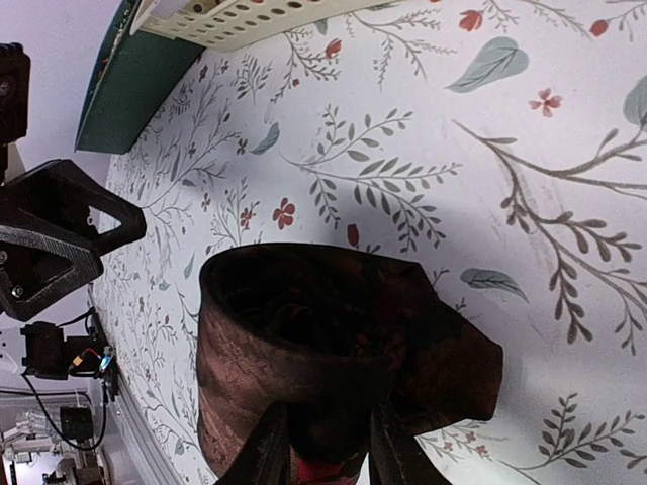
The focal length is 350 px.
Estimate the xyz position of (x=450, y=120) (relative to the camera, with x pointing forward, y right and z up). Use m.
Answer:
(0.119, 0.047, 0.045)

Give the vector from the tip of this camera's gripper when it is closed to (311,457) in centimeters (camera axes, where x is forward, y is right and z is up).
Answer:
(-0.9, -0.5, -0.9)

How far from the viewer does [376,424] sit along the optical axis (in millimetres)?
80

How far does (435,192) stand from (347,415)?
0.270ft

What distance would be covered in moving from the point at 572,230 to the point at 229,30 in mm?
226

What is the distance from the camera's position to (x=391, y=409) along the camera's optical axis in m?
0.083

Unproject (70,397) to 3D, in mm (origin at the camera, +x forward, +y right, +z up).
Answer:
(625, -626, -386)

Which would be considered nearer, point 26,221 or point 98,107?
point 26,221

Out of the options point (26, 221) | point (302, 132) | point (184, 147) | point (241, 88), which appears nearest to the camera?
point (26, 221)

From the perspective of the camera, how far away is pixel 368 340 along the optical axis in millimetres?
111

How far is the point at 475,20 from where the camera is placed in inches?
4.36

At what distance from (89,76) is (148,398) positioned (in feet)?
1.995

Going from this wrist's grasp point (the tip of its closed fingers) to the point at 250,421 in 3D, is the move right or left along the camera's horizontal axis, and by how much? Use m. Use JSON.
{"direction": "left", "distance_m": 0.023}

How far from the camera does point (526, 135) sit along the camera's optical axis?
3.88 inches

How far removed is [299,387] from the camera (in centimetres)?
8.2

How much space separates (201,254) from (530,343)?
0.215m

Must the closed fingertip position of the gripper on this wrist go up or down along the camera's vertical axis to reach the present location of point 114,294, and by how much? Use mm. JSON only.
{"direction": "down", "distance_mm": 27}

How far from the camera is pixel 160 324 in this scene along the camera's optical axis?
0.295 metres

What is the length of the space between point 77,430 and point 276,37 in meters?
0.934

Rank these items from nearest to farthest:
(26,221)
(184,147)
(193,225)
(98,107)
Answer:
1. (26,221)
2. (193,225)
3. (184,147)
4. (98,107)

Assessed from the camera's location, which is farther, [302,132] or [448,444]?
[302,132]

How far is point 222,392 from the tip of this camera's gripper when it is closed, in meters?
0.033

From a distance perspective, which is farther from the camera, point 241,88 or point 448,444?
point 241,88

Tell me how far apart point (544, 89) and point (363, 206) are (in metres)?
0.086

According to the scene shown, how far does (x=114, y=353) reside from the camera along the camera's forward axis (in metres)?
0.430

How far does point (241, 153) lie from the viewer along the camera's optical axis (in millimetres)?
215

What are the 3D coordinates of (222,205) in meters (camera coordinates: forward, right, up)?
(0.226, -0.069, 0.023)
